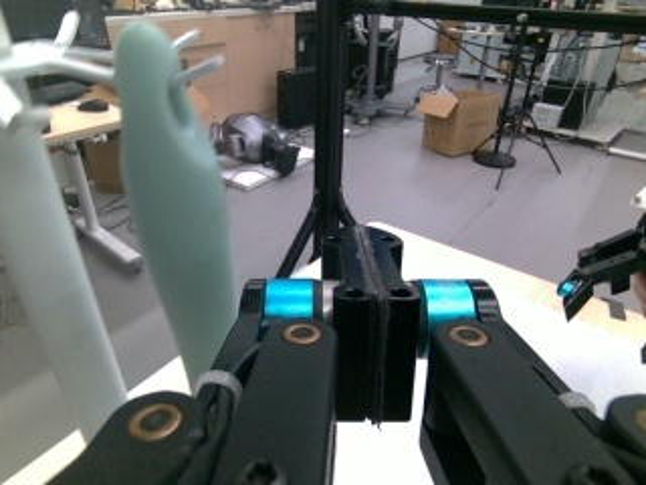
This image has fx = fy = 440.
* **measured distance the surface at (602,314) to the surface at (554,85):** 328 cm.
* **the mint-green handle at pixel (174,203) distance from lens:** 13 cm.
* **the surface at (602,314) camera depth:** 69 cm.
* **d(the surface at (204,37), the surface at (546,106)):** 255 cm.
